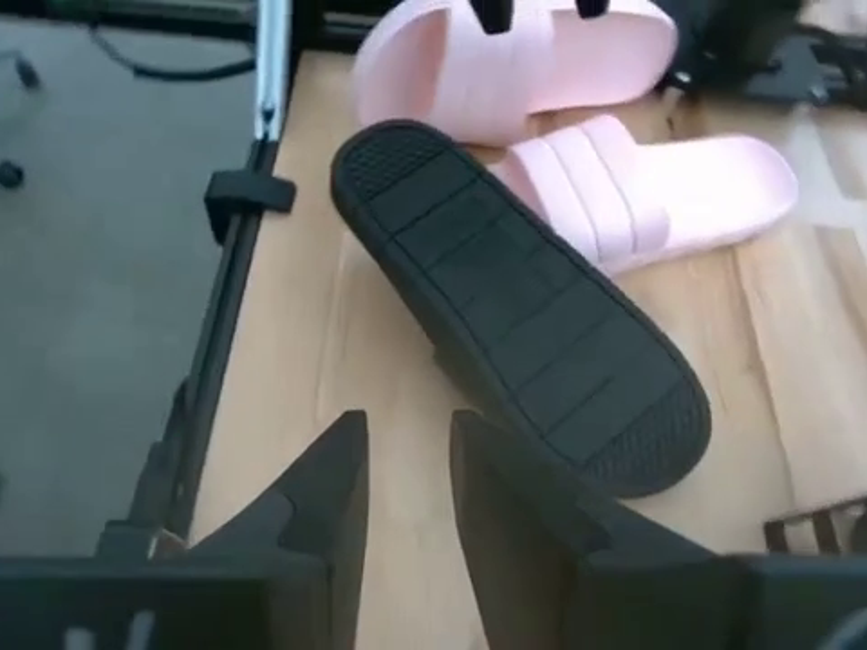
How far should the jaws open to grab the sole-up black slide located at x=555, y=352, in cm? 9.7
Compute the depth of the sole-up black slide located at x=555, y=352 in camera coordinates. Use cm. 30.2
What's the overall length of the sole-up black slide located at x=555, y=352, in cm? 25.4
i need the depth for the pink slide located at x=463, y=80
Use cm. 40.0
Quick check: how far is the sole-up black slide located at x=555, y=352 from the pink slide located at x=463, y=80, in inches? 8.2
